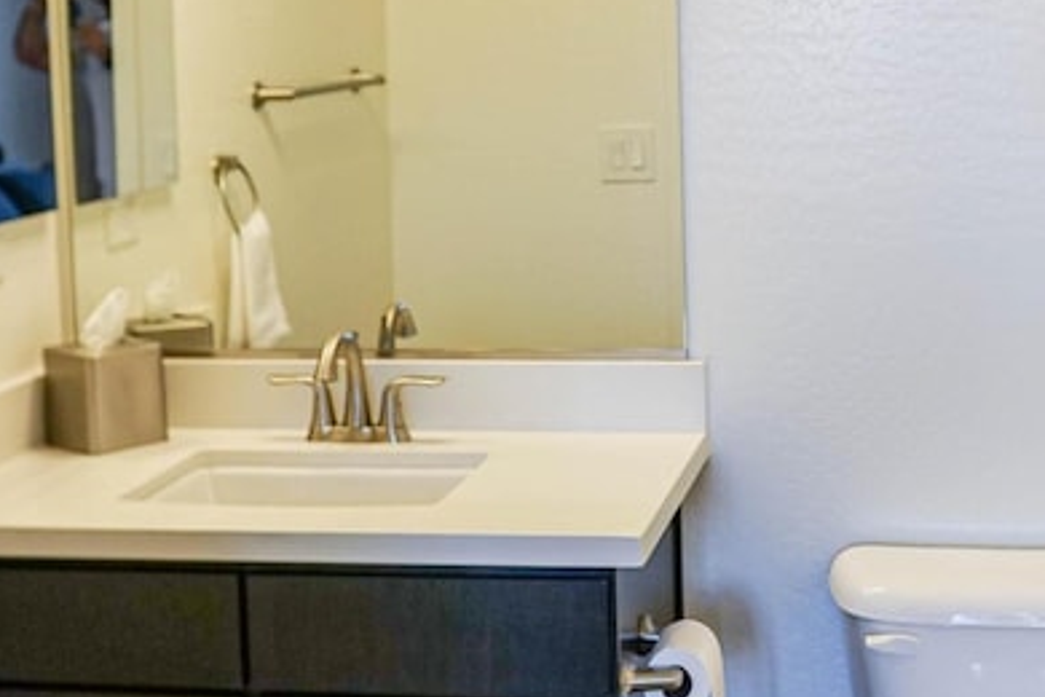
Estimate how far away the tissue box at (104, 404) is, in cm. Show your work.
Edge pixels: (42, 398), (166, 398)
True size ≈ 17.2 cm
Size in pixels = 166 - 42 = 124 px
Focal length ≈ 2130 px
Distance = focal length · true size / size in pixels = 2130 · 17.2 / 124 = 295.5 cm
